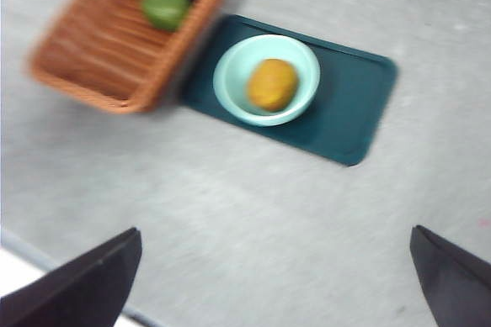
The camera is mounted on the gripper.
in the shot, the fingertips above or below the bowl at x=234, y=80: Below.
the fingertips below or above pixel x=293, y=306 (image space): Above.
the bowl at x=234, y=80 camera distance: 48.2 cm.
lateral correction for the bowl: Left.
